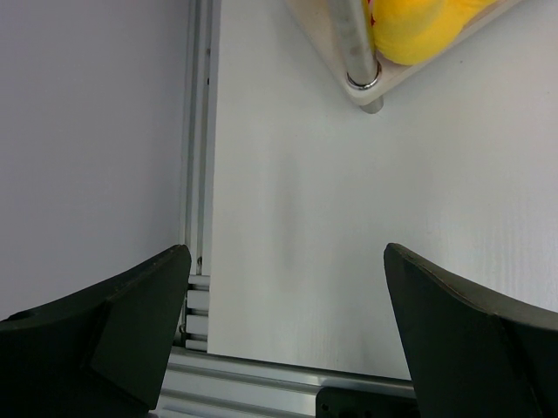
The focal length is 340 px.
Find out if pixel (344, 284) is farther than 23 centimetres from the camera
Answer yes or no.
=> yes
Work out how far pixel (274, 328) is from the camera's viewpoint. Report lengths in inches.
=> approx. 14 inches
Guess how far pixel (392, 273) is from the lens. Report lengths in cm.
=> approx. 14 centimetres
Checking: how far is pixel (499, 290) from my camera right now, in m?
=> approx. 0.29 metres
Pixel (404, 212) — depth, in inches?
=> approx. 13 inches
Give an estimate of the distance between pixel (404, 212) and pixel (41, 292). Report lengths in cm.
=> approx. 34 centimetres
